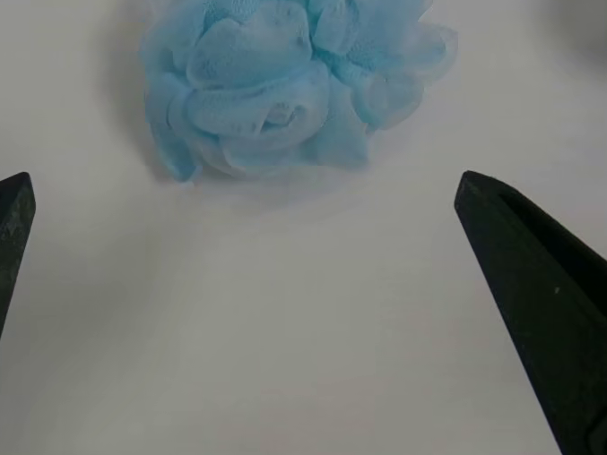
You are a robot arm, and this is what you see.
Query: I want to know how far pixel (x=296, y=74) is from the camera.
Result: Looks like 9.5 inches.
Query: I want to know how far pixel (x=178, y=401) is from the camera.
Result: Looks like 12.4 inches.
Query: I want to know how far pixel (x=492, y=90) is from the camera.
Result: Looks like 13.1 inches.
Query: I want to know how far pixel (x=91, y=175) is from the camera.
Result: Looks like 13.1 inches.
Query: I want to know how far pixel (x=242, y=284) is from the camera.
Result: Looks like 12.7 inches.
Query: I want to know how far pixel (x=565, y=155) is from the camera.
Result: Looks like 12.9 inches.
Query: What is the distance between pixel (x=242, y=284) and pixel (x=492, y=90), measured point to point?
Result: Roughly 6.8 inches in a straight line.
